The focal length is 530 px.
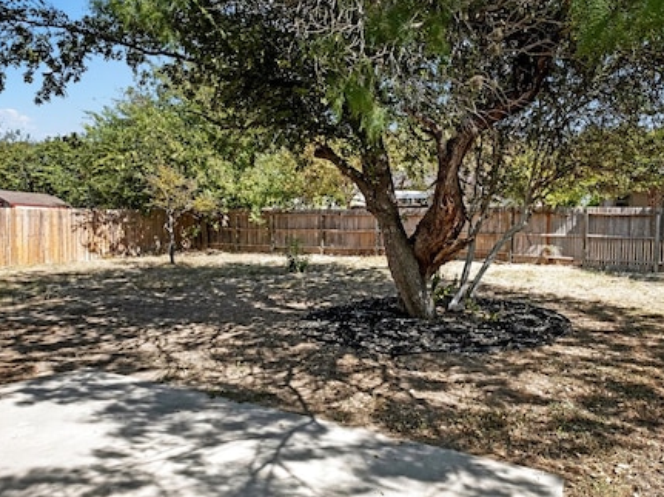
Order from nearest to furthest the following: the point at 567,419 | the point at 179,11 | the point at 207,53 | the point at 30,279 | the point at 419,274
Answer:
the point at 567,419, the point at 179,11, the point at 207,53, the point at 419,274, the point at 30,279

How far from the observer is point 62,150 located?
30886 millimetres

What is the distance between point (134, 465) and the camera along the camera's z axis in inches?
111

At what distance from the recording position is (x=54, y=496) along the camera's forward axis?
99.2 inches

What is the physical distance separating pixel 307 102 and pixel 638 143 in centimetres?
416

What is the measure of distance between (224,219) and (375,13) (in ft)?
50.3

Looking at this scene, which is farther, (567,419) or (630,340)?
(630,340)

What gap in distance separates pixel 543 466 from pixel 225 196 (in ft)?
49.6

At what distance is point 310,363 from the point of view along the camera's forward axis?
477 cm

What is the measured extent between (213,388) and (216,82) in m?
3.45

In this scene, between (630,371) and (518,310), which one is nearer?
(630,371)

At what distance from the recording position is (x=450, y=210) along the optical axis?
596cm

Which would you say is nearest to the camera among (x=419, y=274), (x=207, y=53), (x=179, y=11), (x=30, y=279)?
(x=179, y=11)

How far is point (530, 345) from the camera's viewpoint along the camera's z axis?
518cm

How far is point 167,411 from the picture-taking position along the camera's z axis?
11.9 ft

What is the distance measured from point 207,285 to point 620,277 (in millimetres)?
8668

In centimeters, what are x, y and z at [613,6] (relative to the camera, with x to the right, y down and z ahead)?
(136, -116, 240)

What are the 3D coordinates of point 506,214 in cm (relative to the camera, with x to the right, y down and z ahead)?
(491, -95, 1436)

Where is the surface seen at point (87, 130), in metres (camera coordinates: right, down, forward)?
(-8.13, -3.97, 18.49)

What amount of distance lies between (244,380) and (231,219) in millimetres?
15384

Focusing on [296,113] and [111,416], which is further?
[296,113]

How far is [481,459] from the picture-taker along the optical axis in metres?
2.79

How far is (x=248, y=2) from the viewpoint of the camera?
441 cm
